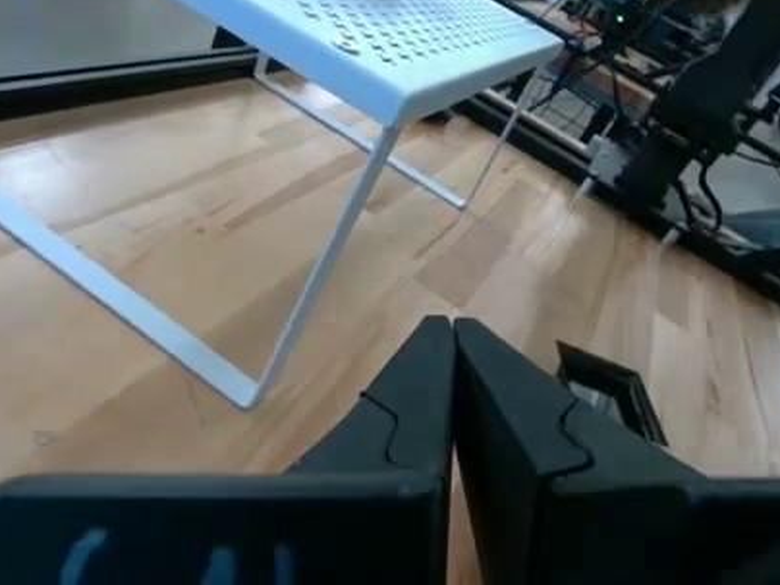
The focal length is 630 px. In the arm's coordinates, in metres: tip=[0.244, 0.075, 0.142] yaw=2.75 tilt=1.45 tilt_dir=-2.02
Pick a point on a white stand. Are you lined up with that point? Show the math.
White stand: pixel (47, 246)
Spot straight below the gripper: below the image
Gap right in the image ≈ -0.132 m
Gap up in the image ≈ 0.164 m
Image right, in the arm's axes = (cos(yaw), sin(yaw)) = (cos(2.75), sin(2.75)) = (-0.924, 0.382)
Image up, in the arm's axes = (-sin(yaw), cos(yaw)) = (-0.382, -0.924)
Move = gap right · image right + gap up · image up = -0.132 · (-0.924, 0.382) + 0.164 · (-0.382, -0.924) = (0.059, -0.202) m
Goal = tip + move = (0.244, 0.075) + (0.059, -0.202) = (0.303, -0.127) m
Distance to move = √(0.059² + (-0.202)²) = 0.210 m
Lined up (within 0.02 m)? 0.210 ≥ 0.02, so no
